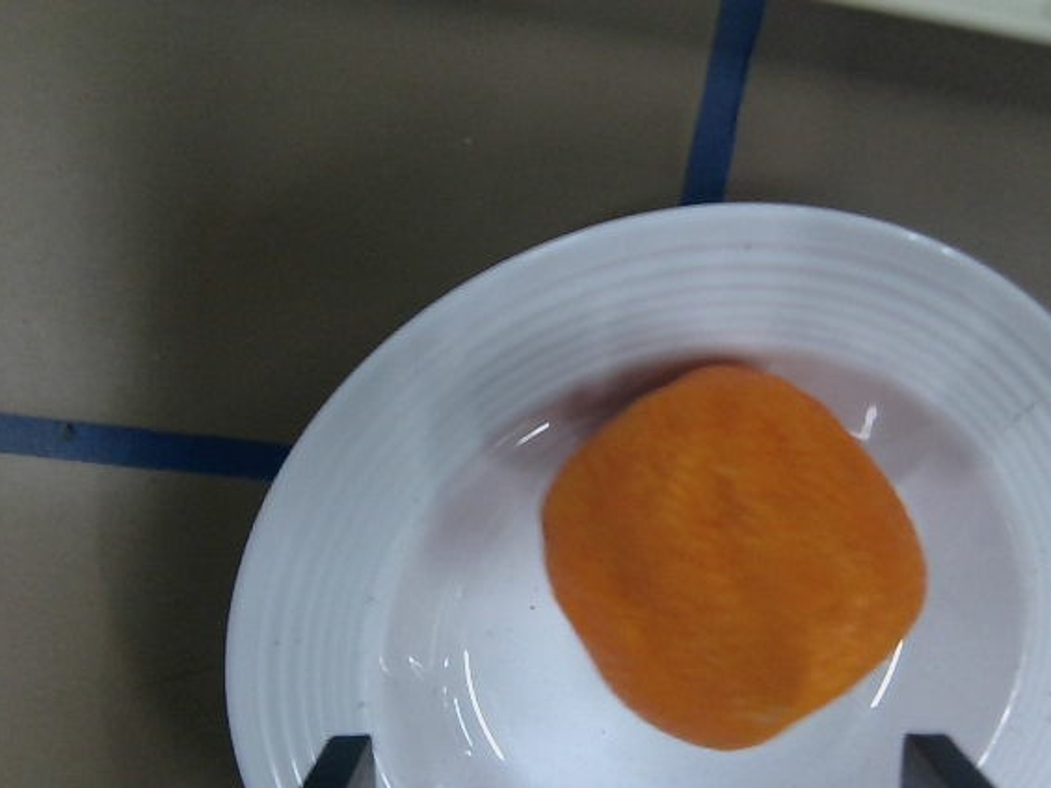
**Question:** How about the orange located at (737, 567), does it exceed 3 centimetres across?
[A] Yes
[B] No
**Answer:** A

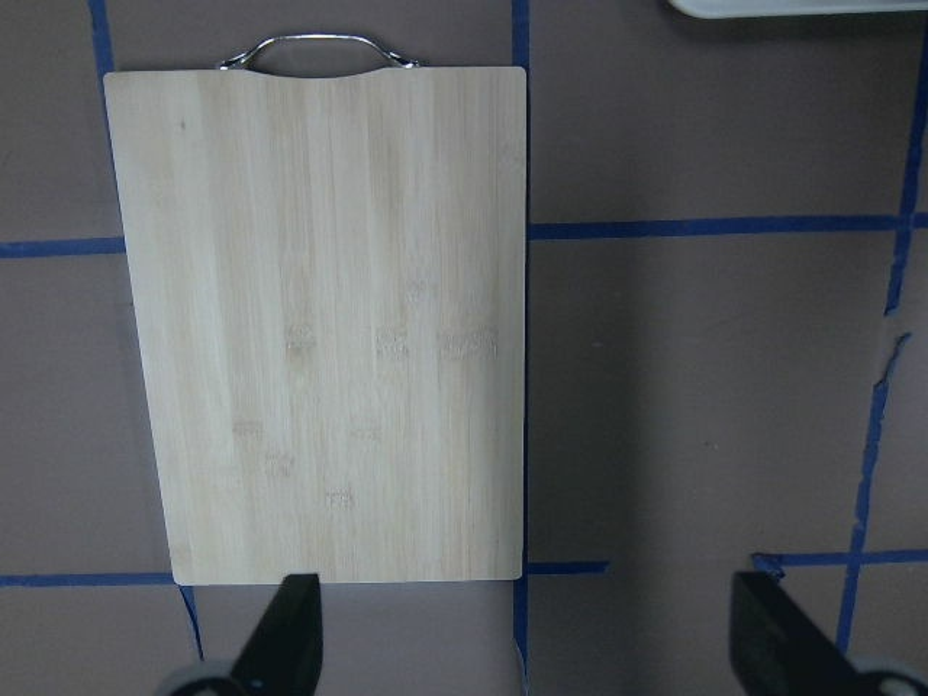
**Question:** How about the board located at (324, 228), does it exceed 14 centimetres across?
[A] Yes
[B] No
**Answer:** A

